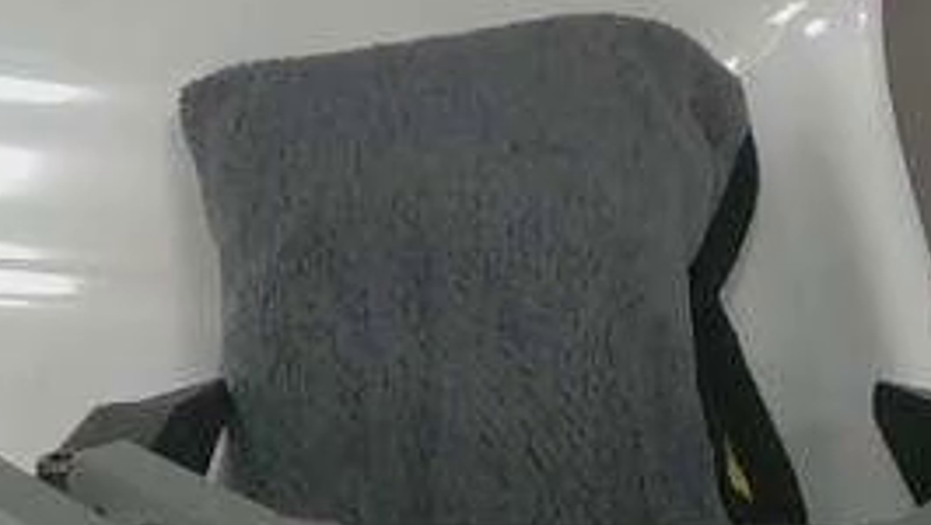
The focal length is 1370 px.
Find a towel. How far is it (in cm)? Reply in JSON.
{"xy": [467, 260], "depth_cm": 21.3}
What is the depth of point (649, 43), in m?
0.248
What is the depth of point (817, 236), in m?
0.244
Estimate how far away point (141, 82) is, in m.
0.267
